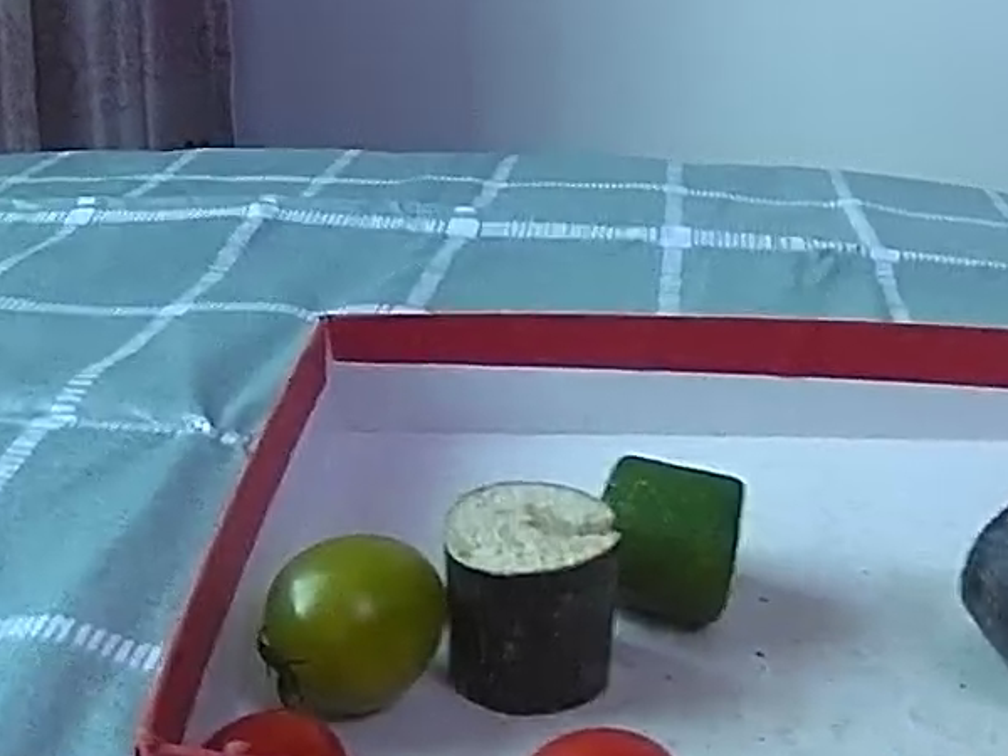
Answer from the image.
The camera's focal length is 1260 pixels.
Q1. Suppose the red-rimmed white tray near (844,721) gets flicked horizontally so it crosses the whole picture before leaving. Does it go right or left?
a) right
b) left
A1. b)

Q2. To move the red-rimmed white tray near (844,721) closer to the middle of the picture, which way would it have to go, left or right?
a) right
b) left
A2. b)

